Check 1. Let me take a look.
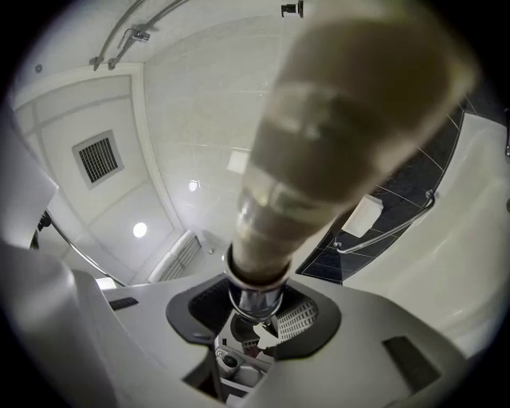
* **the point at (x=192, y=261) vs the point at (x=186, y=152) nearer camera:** point at (x=186, y=152)
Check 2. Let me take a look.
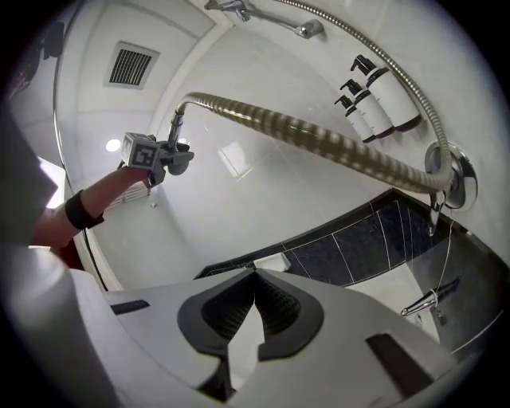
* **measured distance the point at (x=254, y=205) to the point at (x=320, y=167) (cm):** 36
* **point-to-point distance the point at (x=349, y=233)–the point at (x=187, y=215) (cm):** 109
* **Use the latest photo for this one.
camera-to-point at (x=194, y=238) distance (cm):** 98
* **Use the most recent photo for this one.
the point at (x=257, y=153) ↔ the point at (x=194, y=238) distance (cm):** 88
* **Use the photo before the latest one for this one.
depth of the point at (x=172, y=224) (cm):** 109
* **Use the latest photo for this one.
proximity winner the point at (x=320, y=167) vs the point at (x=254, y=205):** point at (x=320, y=167)
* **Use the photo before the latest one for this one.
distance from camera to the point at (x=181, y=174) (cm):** 70
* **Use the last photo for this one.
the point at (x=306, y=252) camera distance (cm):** 60
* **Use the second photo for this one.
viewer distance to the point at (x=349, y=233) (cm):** 47
